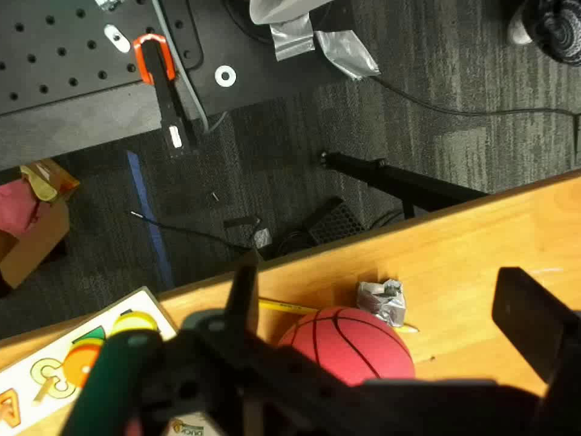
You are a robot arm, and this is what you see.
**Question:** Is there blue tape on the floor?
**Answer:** Yes, there is a strip of blue tape on the floor.

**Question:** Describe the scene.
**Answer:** A wooden table holds a red ball with black lines, a pencil, a crumpled silver piece and a white board with colorful shapes. Beyond it is a dark carpeted floor with cables and a cardboard box, and a black surface with holes is at the top left. Dark gripper parts are in the foreground.

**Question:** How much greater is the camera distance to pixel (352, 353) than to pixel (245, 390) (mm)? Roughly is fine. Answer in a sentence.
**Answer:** The depth of pixel (352, 353) exceeds that of pixel (245, 390) by 252mm.

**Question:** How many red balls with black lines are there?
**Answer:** There is one red ball with black lines.

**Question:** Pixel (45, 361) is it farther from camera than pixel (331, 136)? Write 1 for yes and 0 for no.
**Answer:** 0

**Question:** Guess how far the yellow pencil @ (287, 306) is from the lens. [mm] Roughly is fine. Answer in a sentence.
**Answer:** Looking through the camera, the yellow pencil @ (287, 306) is about 407mm away.

